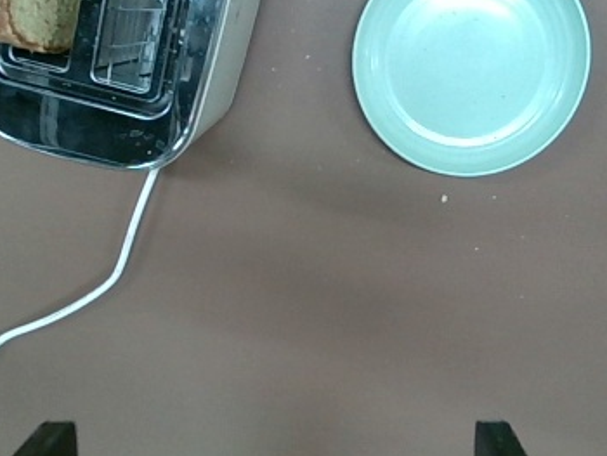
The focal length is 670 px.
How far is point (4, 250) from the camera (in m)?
0.640
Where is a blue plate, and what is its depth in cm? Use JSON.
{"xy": [472, 42], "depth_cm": 57.5}
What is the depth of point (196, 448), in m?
0.690
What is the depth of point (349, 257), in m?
0.632
